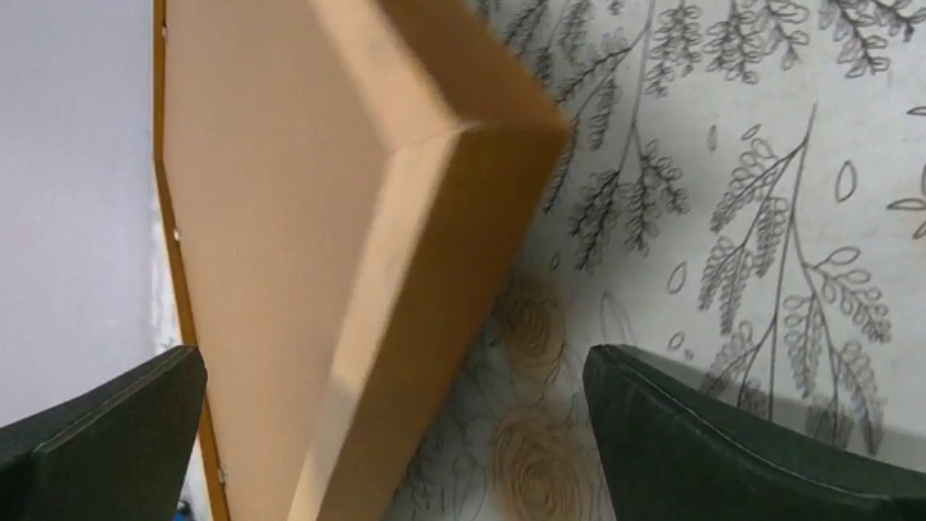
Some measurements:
[request] How far should you strafe to line up with the light wooden moulding at column 411, row 193? Tell me briefly.
[reply] Roughly 0.3 cm to the right for the light wooden moulding at column 411, row 193.
